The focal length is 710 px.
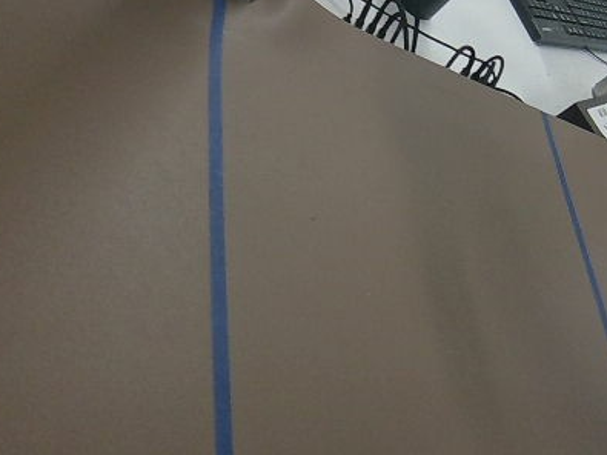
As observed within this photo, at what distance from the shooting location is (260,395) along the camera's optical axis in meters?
0.413

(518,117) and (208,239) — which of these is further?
(518,117)

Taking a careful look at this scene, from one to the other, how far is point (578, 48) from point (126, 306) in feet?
3.348

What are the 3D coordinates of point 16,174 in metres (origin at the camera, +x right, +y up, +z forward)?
(-0.151, 0.028, 0.391)

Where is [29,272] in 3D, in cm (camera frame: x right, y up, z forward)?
(-13.6, -2.2, 37.2)

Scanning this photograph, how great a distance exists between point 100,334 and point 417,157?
1.037 ft

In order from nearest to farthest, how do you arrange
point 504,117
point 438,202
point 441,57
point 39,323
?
point 39,323, point 438,202, point 504,117, point 441,57

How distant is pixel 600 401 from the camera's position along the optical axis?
23.22 inches

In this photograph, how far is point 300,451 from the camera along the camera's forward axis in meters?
0.412

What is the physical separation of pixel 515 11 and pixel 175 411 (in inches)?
36.22

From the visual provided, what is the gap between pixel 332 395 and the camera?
440 mm

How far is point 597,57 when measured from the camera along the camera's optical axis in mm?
1193

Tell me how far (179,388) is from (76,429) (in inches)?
2.21

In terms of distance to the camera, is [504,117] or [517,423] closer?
[517,423]

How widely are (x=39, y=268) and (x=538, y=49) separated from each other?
35.72 inches

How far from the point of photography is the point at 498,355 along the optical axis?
1.780 feet

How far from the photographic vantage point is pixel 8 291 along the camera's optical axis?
0.362 m

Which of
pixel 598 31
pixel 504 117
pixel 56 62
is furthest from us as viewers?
pixel 598 31

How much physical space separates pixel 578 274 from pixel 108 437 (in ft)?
1.532

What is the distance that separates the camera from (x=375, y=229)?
1.732 feet

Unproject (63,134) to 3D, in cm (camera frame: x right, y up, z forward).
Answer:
(-13.5, 5.3, 41.7)

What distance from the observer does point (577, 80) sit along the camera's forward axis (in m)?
1.103

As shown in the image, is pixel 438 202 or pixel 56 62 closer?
pixel 56 62
